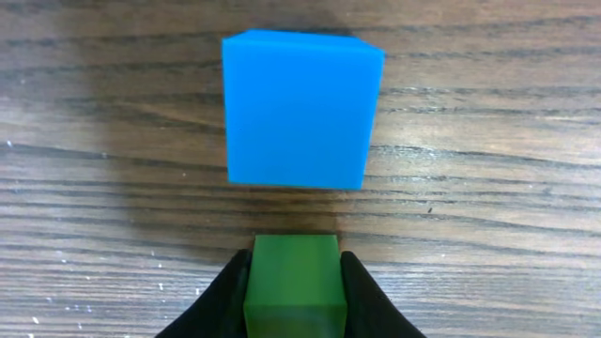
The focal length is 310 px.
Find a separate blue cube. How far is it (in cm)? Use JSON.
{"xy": [301, 78], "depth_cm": 5.1}
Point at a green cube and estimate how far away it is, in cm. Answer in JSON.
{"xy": [295, 301], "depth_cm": 7.4}
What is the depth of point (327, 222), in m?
0.096
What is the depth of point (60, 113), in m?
0.080
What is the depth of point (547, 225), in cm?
9.8
